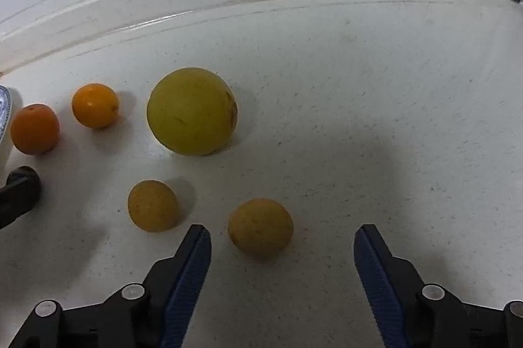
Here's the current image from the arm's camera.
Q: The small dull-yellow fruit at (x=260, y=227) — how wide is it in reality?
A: Looks like 26 millimeters.
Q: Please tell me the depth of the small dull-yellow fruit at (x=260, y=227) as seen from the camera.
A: The camera is 122 millimeters from the small dull-yellow fruit at (x=260, y=227).
